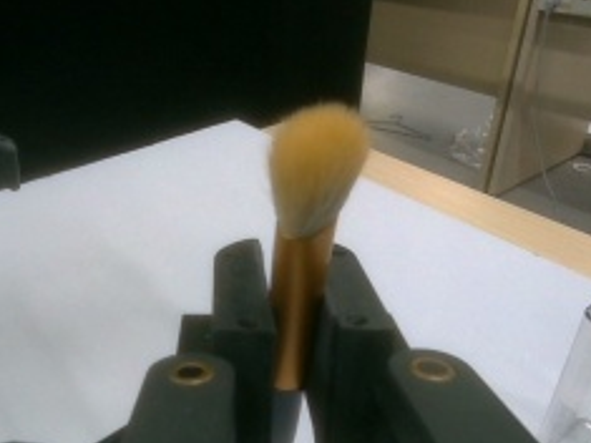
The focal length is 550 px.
<question>How far off is the spot at (448, 295) from whoever took this picture, in centimetres?</question>
<answer>approx. 39.8 cm</answer>
<question>Camera distance of the spot at (189, 227), in centimetres?</question>
<answer>approx. 46.7 cm</answer>
<question>Can you tell if the spot at (174, 192) is closer to the camera than the spot at (255, 137)? True or false?</question>
<answer>true</answer>
